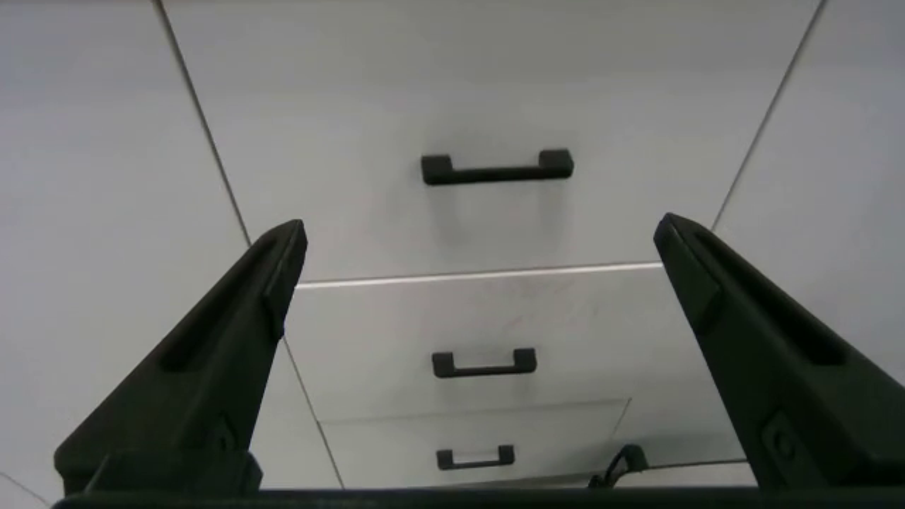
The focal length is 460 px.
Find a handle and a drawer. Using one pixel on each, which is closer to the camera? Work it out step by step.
Handle: at (555, 167), depth ≈ 30.0 cm
Drawer: at (357, 85), depth ≈ 27.2 cm
Compare the depths: 27.2 < 30.0
Closer: drawer
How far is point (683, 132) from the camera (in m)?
0.311
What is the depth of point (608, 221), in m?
0.357
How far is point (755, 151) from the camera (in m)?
0.328
